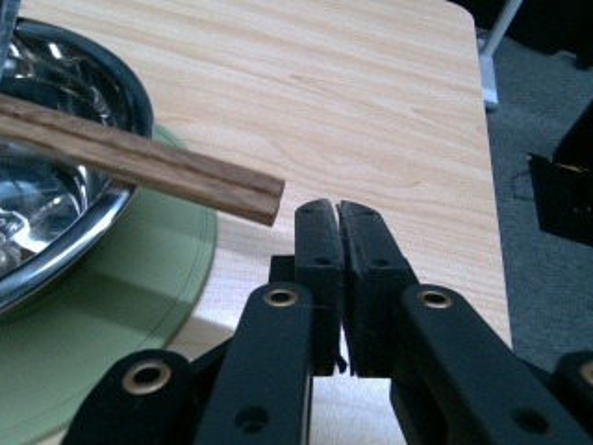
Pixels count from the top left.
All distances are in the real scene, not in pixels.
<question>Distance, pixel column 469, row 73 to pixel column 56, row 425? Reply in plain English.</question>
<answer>My estimate is 0.297 m.</answer>
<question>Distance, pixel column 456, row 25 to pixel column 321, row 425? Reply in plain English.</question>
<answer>My estimate is 0.318 m.</answer>
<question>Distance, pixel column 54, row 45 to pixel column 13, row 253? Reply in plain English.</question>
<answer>My estimate is 0.077 m.</answer>
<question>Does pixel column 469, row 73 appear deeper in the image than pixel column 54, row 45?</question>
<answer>yes</answer>
